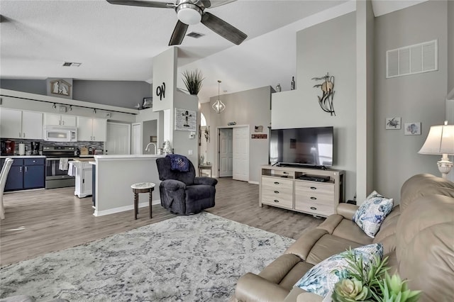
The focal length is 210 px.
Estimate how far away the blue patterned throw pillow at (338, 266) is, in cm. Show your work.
Opposite edges: (306, 291), (375, 243)
True size ≈ 36.2 cm
Size in the image = √((375 - 306)² + (291 - 243)²) = 84 px
Depth = focal length × true size / size in the image = 210 × 36.2 / 84 = 90.5 cm
